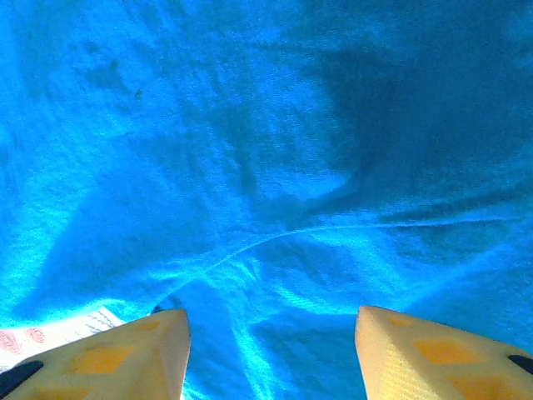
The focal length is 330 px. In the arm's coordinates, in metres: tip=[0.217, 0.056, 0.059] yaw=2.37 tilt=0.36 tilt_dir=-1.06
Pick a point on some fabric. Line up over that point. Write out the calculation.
Fabric: pixel (271, 167)
Spot straight below the gripper: (310, 247)
Gap right in the picture ≈ -0.017 m
Gap up in the picture ≈ 0.034 m
Picture right, in the arm's axes = (cos(yaw), sin(yaw)) = (cos(2.37), sin(2.37)) = (-0.717, 0.697)
Picture up, in the arm's axes = (-sin(yaw), cos(yaw)) = (-0.697, -0.717)
Move = gap right × picture right + gap up × picture up = -0.017 × (-0.717, 0.697) + 0.034 × (-0.697, -0.717) = (-0.012, -0.036) m
Goal = tip + move = (0.217, 0.056) + (-0.012, -0.036) = (0.205, 0.020) m
Distance to move = √((-0.012)² + (-0.036)²) = 0.038 m
Lined up already (within 0.02 m)? 0.038 ≥ 0.02, so no
